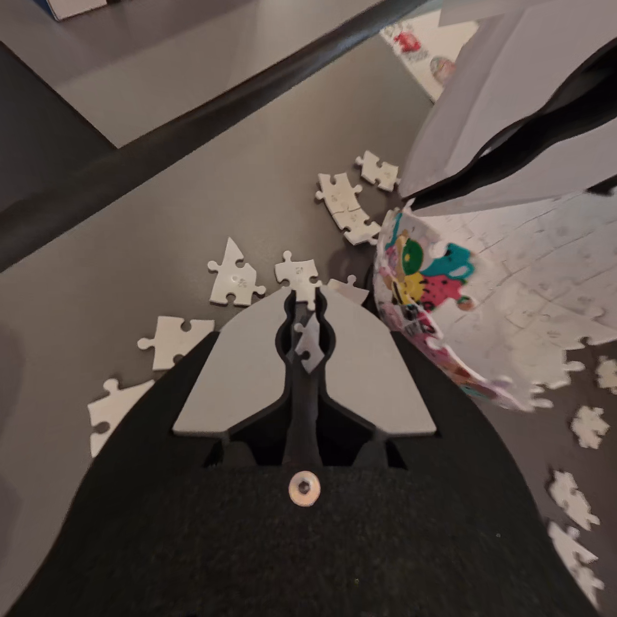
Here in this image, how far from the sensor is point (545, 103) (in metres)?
0.072

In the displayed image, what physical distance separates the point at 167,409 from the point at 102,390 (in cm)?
8.8

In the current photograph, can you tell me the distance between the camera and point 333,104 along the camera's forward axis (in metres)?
0.211

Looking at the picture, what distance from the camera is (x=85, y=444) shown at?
120 mm

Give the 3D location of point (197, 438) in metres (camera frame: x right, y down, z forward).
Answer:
(-0.027, 0.031, 0.062)

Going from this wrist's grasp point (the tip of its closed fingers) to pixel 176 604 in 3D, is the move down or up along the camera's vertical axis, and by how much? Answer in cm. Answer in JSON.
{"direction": "down", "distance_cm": 5.2}

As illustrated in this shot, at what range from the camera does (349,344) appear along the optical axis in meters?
0.089

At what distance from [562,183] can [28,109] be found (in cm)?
25.7

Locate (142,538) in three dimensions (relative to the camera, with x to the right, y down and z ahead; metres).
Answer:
(-0.028, 0.038, 0.043)

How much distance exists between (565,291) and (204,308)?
214mm

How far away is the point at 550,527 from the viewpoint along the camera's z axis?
7.18 inches

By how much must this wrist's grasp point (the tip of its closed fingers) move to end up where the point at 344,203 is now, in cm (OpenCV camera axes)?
(2.8, -6.7, 4.7)

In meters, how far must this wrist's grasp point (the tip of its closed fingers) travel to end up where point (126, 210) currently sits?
0.113

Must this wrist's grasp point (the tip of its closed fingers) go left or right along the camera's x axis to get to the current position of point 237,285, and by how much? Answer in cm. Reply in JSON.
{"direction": "left", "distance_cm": 4.1}

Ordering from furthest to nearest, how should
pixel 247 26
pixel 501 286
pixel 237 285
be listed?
pixel 247 26
pixel 501 286
pixel 237 285

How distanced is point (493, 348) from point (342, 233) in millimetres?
121

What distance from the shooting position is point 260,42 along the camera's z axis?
0.667ft

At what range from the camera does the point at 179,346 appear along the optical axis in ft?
0.456

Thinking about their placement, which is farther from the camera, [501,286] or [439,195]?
[501,286]

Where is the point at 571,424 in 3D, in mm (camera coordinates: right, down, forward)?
(213, 95, 210)

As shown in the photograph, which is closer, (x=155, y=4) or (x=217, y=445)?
(x=217, y=445)

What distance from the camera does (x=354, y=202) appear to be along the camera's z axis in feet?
0.631

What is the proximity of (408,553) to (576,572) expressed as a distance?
0.862 ft

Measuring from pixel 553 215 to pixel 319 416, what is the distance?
181 mm

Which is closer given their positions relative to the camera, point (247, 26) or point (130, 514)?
point (130, 514)

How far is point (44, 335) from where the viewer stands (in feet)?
0.409

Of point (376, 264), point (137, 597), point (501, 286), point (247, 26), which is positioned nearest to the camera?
point (137, 597)
